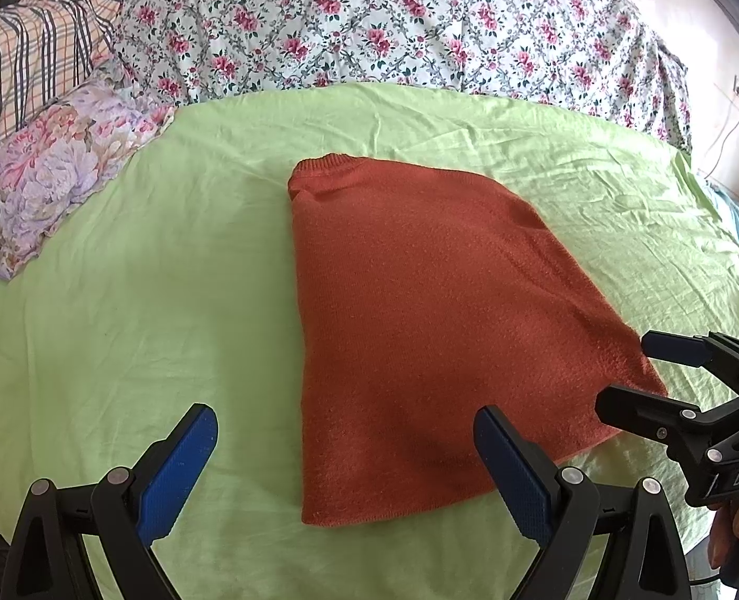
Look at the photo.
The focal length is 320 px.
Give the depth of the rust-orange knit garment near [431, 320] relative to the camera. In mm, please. 199 mm.
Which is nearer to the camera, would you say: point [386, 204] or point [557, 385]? Point [557, 385].
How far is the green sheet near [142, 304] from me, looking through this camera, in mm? 248 mm.
